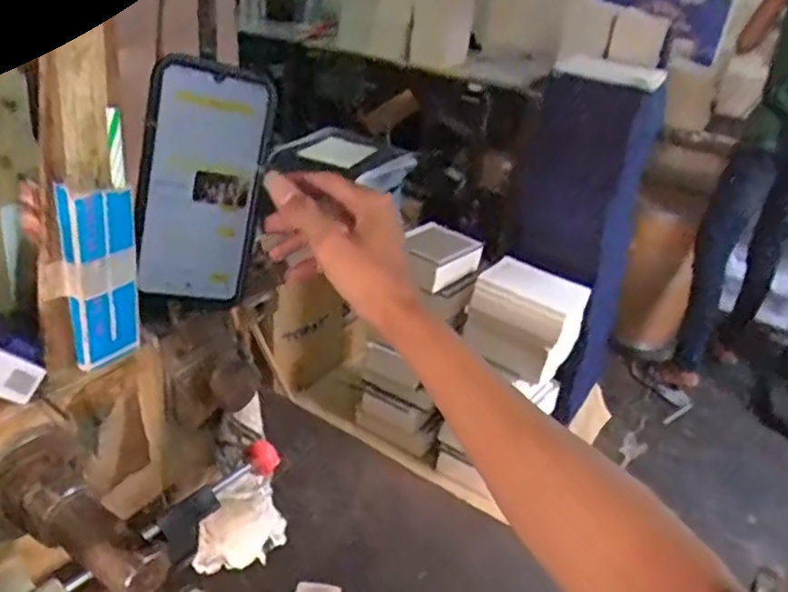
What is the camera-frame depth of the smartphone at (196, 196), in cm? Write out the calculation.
Edge pixels: (217, 61), (182, 299)
Physical size across the view ≈ 16.6 cm
Apparent size = √((217 - 182)² + (299 - 61)²) = 241 px
Focal length ≈ 690 px
Depth = focal length · physical size / apparent size = 690 · 16.6 / 241 = 47.5 cm
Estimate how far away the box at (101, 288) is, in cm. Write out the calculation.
Edge pixels: (64, 185), (84, 371)
Physical size across the view ≈ 11.1 cm
Apparent size = √((84 - 64)² + (371 - 185)²) = 187 px
Depth = focal length · physical size / apparent size = 690 · 11.1 / 187 = 41.0 cm
